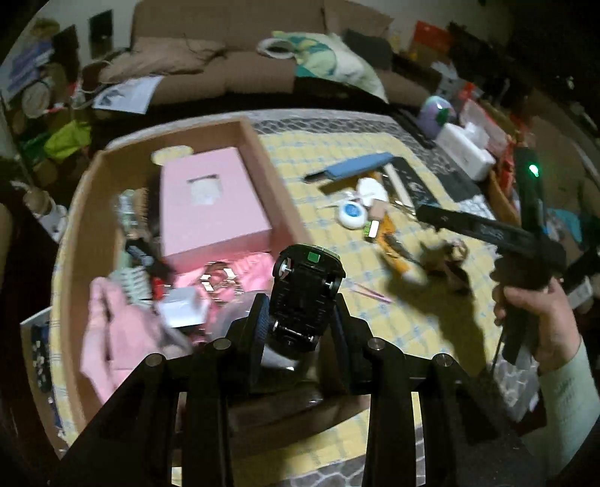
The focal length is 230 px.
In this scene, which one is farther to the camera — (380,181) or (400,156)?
(400,156)

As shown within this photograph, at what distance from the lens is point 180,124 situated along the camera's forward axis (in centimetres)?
42.1

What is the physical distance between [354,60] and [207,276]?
3.478ft

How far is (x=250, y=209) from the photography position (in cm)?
24.3

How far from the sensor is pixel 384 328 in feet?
0.791

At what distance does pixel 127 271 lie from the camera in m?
0.193

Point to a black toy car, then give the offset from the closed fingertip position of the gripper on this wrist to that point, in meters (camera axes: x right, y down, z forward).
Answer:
(306, 296), offset (0.004, -0.007, -0.016)

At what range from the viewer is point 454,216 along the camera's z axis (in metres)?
0.178

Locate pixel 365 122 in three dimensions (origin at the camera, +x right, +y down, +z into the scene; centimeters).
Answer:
(18.0, -31.8, 53.9)

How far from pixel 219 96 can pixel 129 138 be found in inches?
20.49

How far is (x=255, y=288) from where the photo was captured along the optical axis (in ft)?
0.712

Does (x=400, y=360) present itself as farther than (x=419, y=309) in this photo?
No

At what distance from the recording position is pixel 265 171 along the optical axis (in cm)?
22.2

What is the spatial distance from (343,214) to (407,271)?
11.9 centimetres

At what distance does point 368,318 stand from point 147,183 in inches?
14.24

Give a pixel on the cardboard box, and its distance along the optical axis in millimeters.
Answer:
(263, 150), 242 millimeters

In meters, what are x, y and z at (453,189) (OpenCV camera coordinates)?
(0.359, -0.122, 0.439)

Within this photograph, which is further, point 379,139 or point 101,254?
point 379,139

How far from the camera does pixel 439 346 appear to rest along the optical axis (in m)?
0.231
